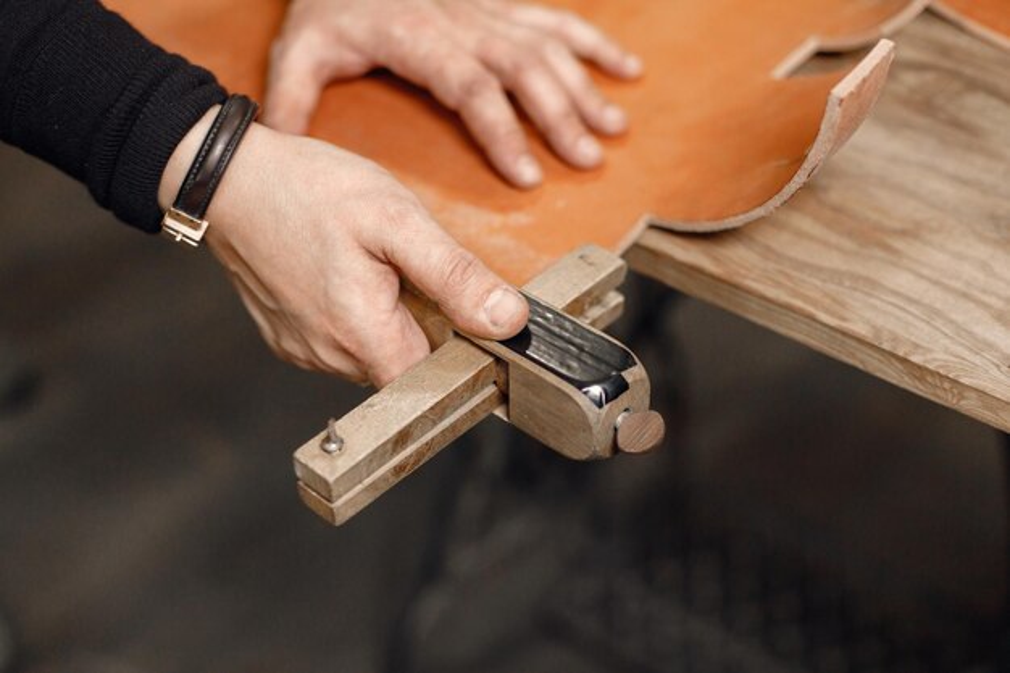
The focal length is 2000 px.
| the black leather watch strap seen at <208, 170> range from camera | 795 millimetres |
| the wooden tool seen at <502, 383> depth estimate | 739 millimetres |
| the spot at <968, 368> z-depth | 750 millimetres |
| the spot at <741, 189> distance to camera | 807 millimetres |
